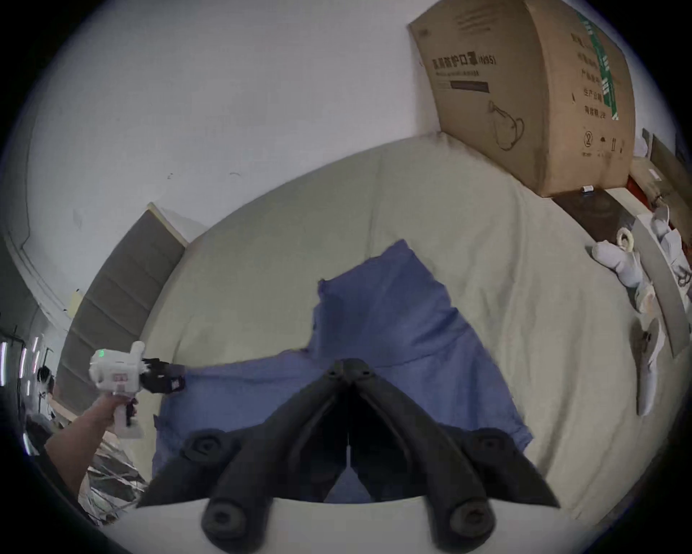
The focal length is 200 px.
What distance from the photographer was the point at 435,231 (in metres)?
0.321

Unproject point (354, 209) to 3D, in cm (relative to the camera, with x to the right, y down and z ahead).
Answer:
(2.1, -15.6, 45.4)

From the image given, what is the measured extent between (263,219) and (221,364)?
0.496 meters

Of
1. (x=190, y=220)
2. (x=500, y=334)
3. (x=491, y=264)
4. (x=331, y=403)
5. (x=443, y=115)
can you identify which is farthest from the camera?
(x=190, y=220)

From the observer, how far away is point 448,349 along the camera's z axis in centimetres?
19.9

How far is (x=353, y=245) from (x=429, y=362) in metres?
0.246

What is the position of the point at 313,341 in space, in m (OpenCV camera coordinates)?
(-0.045, 0.090, 0.278)

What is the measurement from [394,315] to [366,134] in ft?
2.548

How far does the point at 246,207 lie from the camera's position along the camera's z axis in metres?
0.847

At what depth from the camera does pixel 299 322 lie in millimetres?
309

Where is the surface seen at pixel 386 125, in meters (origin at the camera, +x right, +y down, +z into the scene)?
(0.164, -0.614, 0.670)

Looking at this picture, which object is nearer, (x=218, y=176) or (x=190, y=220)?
(x=218, y=176)

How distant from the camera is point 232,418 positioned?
0.233 metres

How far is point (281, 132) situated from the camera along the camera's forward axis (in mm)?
674

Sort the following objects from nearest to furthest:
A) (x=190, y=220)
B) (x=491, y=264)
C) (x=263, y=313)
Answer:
(x=491, y=264) < (x=263, y=313) < (x=190, y=220)

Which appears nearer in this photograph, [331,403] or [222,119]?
[331,403]

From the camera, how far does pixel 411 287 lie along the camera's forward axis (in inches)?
10.41

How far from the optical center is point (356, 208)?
1.495 ft

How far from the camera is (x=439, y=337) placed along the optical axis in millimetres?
211

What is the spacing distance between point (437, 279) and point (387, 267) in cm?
7.6

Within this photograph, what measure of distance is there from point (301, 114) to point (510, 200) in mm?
769

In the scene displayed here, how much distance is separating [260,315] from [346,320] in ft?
0.583

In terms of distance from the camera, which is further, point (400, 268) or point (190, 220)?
point (190, 220)
